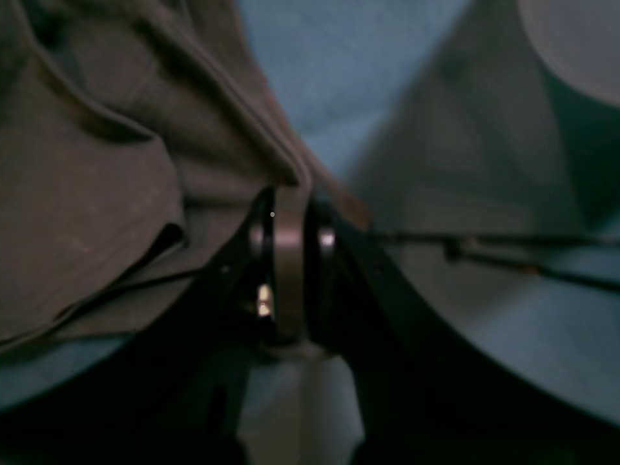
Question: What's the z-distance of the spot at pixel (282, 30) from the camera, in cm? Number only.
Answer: 12.8

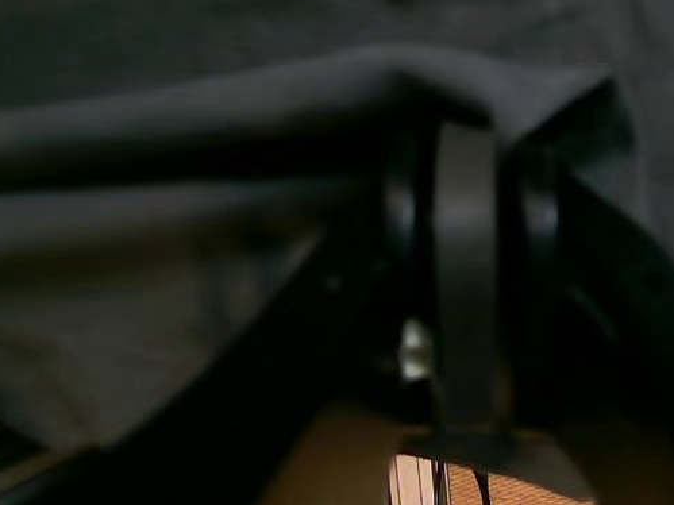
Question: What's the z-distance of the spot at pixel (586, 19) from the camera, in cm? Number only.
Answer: 13.1

